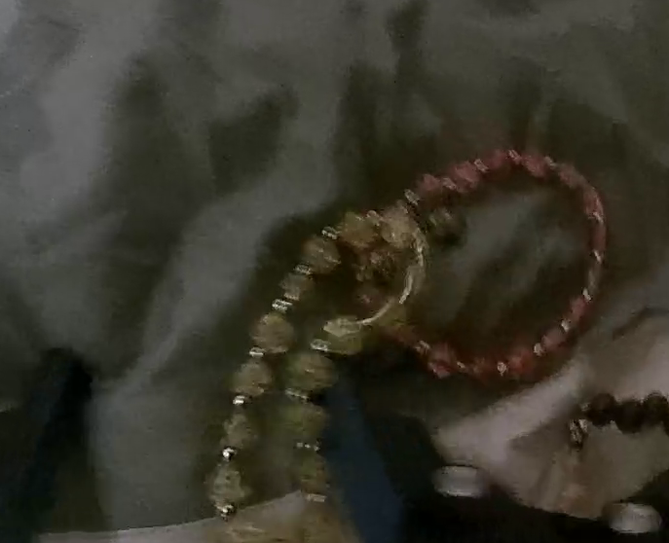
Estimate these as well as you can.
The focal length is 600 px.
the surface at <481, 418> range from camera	4.9 in.
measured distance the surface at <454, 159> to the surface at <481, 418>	2.4 in.
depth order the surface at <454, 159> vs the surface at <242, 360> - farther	The surface at <454, 159>.
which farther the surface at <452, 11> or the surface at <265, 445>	The surface at <452, 11>.
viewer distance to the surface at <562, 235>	5.8 in.
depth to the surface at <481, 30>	6.3 in.
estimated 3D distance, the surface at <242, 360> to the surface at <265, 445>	0.7 in.
